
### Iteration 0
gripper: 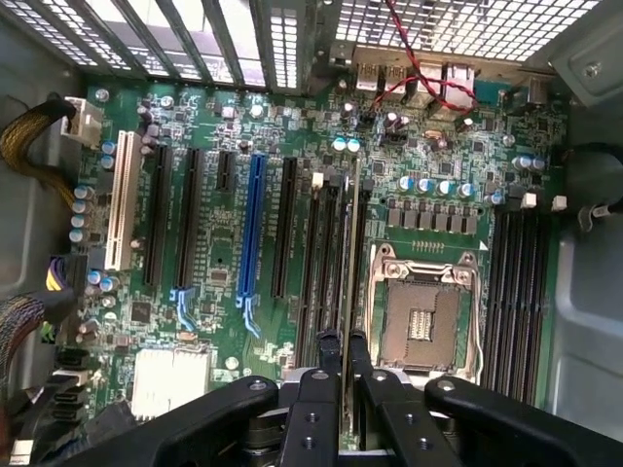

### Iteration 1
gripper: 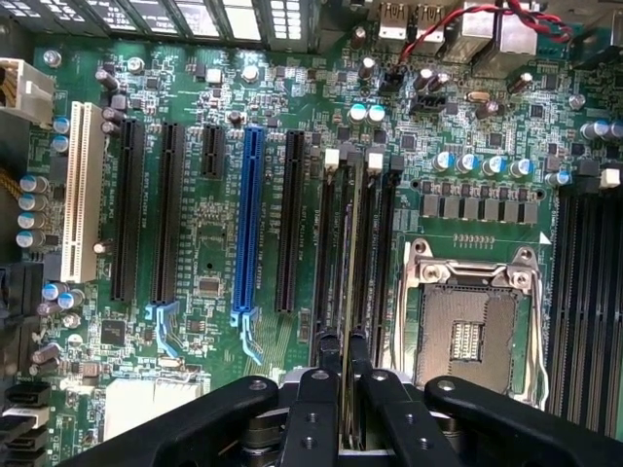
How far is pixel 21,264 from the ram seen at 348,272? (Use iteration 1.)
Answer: 16 centimetres
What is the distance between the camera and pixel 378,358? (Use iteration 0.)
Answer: 25 centimetres
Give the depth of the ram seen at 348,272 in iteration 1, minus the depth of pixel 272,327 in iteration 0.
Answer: -6 centimetres
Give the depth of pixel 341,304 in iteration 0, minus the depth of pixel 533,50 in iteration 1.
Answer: 8 centimetres
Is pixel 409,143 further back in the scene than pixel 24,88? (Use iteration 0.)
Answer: yes
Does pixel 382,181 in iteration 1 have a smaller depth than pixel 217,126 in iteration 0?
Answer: yes
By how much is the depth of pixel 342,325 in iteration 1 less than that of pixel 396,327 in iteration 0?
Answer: 6 centimetres
